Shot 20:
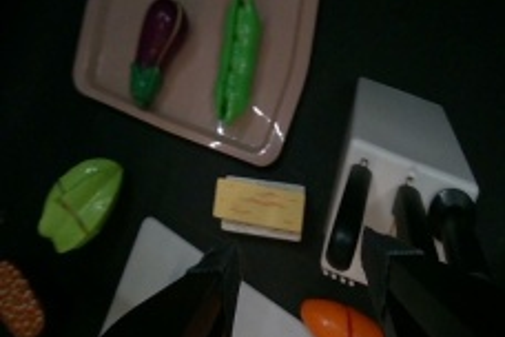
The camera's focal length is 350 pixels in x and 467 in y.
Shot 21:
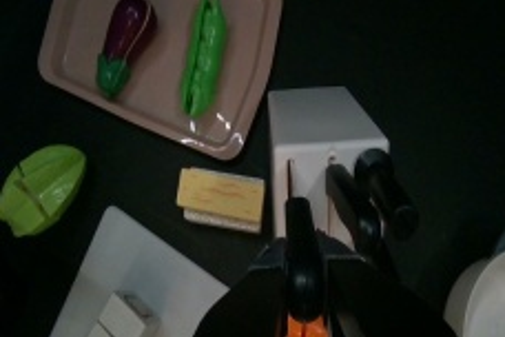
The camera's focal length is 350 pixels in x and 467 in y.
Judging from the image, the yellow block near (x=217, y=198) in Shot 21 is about 8 cm long.
